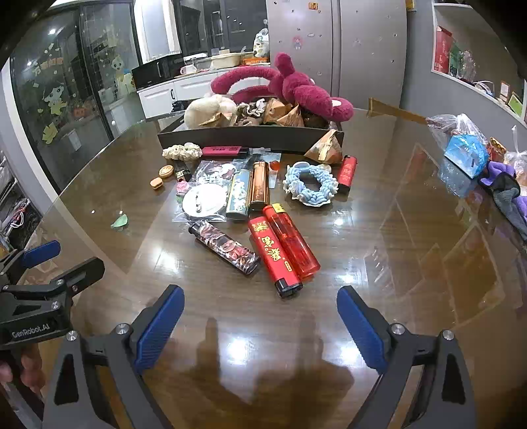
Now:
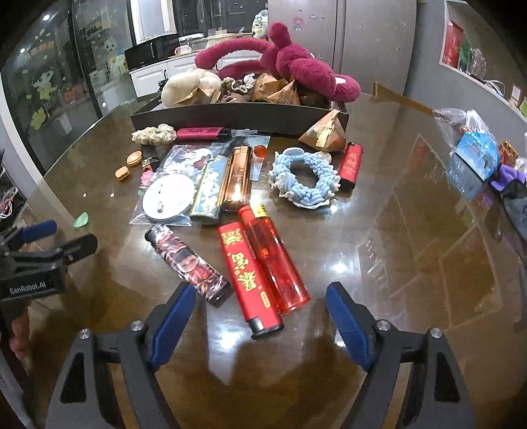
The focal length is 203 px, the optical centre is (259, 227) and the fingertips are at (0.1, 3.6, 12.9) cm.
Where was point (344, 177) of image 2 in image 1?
[341, 183]
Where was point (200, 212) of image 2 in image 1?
[234, 210]
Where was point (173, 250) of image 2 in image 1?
[215, 237]
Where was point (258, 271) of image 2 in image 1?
[281, 248]
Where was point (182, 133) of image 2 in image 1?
[207, 151]
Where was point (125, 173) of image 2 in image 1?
[160, 183]
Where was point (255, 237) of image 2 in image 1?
[276, 226]
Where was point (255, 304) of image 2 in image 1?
[281, 269]
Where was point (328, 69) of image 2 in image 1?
[326, 94]
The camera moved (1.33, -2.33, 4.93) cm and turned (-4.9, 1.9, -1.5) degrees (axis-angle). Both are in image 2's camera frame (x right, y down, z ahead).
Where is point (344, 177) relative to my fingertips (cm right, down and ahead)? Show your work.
Same point in image 1: (341, 183)
Lens distortion: too large to triangulate
Depth by eye ≈ 17.0 cm
Right of the camera ≈ 7.8 cm
Down from the camera ≈ -4.6 cm
From the fingertips = (right, down, depth) − fingertips = (7.8, -4.6, 17.0) − (0.1, 3.6, 12.9) = (7.7, -8.2, 4.1) cm
If I closed now, would that point be between the fingertips? no
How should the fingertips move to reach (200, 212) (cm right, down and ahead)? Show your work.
Same point in image 1: (234, 210)
Lens distortion: small
Corrected for the turn = (234, 210) rotated by (4.9, -1.9, 1.5) degrees = (228, 191)
Disparity in x = 228 − 200 = 28 px
Pixels from centre = 228 − 259 = -31 px
Depth = (focal length × move right − pixels from centre × move ahead) ÷ disparity = (203 × 1.33 − (-31) × 4.93) ÷ 28 = (269.99 − (-152.83)) ÷ 28 = 422.82 ÷ 28 = 15.1 cm
Right of the camera = (x − centre x) × depth ÷ focal length = (200 − 259) × 15.1 ÷ 203 = -4.4 cm
Down from the camera = (y − centre y) × depth ÷ focal length = (212 − 227) × 15.1 ÷ 203 = -1.1 cm
From the fingertips = (right, down, depth) − fingertips = (-4.4, -1.1, 15.1) − (0.1, 3.6, 12.9) = (-4.5, -4.7, 2.2) cm
If I closed now, would that point be between the fingertips? no
